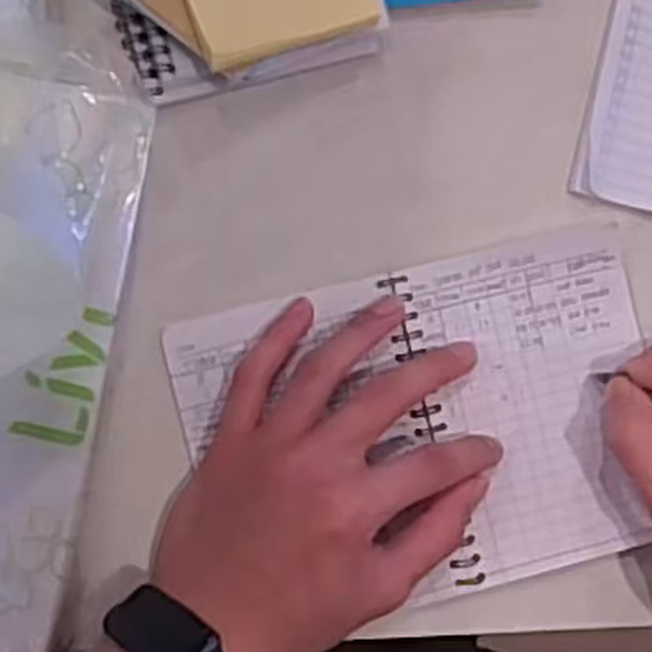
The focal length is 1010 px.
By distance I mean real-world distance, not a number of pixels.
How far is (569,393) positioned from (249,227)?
6.44 inches

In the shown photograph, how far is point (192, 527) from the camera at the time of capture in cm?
41.6

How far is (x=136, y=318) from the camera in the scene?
44.9cm

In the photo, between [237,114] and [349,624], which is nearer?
[349,624]

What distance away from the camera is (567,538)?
0.45m

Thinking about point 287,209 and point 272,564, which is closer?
point 272,564

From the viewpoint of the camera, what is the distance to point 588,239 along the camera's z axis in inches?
17.84

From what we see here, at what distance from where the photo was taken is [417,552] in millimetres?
415

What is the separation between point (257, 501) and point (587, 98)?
0.781ft

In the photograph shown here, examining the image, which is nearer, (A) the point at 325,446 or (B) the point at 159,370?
(A) the point at 325,446

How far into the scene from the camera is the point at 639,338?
456 mm

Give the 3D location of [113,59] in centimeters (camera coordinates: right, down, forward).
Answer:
(-9.2, -11.6, 43.9)

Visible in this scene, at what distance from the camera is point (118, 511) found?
0.44 meters

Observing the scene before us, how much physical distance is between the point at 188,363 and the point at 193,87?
0.12 meters

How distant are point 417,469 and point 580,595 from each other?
11.7cm

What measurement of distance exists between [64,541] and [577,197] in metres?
0.27

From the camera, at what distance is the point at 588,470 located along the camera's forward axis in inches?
17.73

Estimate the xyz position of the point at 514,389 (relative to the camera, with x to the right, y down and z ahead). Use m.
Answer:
(0.085, 0.028, 0.453)

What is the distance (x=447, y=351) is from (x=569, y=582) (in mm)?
119

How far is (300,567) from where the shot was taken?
0.39m

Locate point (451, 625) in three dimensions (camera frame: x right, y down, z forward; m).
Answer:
(0.055, 0.132, 0.444)
